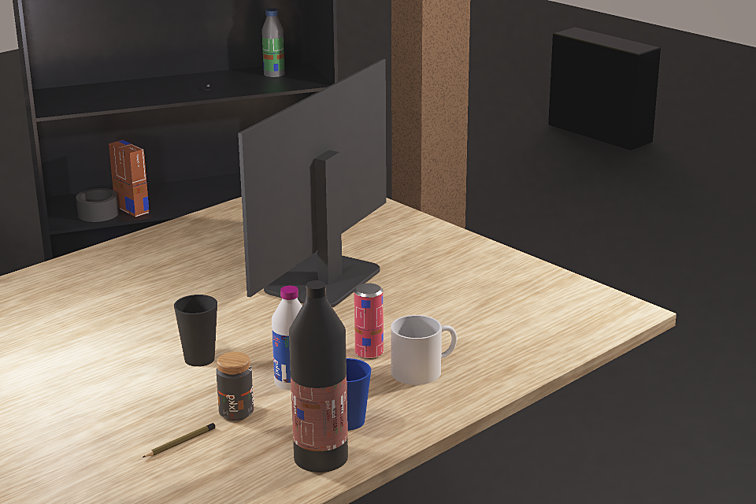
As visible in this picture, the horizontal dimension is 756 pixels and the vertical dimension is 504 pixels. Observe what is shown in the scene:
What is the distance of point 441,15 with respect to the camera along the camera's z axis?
4123mm

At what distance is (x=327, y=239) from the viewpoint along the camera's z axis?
8.686 feet

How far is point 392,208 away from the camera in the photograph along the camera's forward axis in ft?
10.101

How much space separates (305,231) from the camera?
8.591 feet

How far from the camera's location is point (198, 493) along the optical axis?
2.045 meters

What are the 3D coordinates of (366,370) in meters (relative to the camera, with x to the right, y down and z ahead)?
(-0.019, 0.199, 2.209)

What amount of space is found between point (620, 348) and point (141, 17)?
1484 millimetres

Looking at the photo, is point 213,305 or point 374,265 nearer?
point 213,305

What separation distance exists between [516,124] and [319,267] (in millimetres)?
3014

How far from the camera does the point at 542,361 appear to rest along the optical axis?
2.413 m

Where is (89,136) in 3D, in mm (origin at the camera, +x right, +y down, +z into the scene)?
(-724, -290, 3303)

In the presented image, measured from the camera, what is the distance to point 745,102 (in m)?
5.795

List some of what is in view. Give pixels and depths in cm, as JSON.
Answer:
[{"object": "bottle", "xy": [318, 383], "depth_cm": 202.7}, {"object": "monitor", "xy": [314, 187], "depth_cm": 261.3}]

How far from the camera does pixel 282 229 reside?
2537 millimetres

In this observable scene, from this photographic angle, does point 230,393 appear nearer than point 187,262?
Yes

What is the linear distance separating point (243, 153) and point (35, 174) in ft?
3.510

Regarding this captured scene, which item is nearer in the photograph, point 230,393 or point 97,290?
point 230,393

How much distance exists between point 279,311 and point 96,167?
4.037ft
